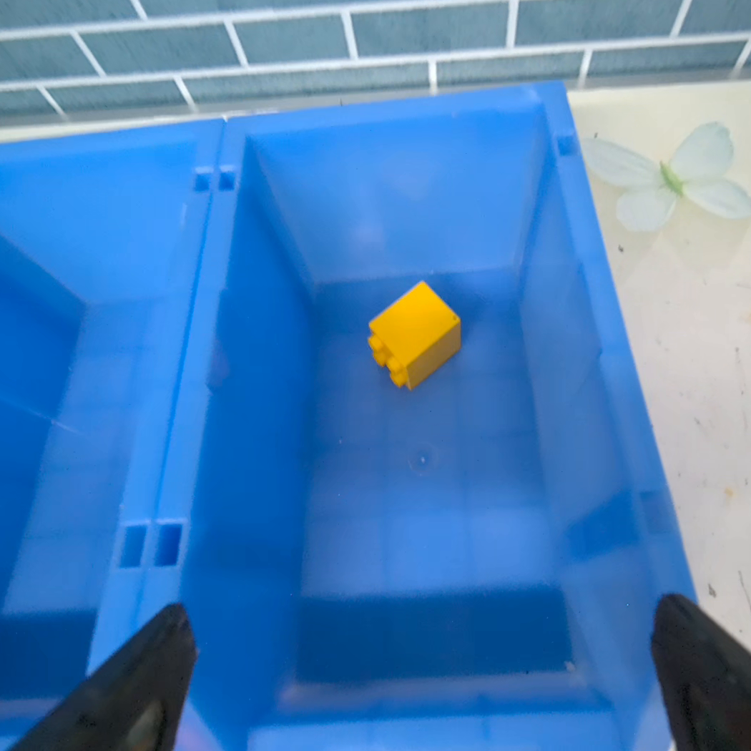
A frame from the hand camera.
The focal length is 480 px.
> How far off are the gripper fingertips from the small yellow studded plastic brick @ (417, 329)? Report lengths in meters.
0.171 m
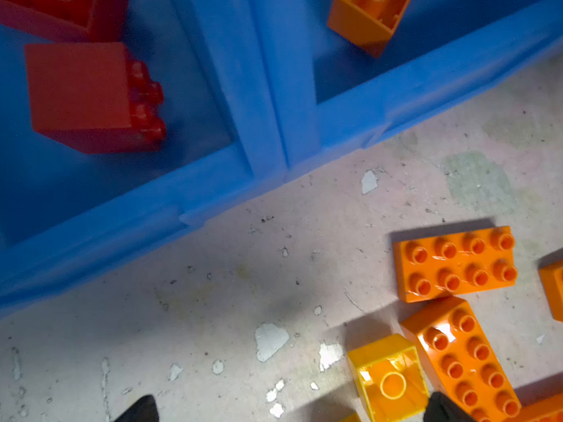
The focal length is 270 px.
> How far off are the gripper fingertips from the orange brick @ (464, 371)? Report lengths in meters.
0.098 m
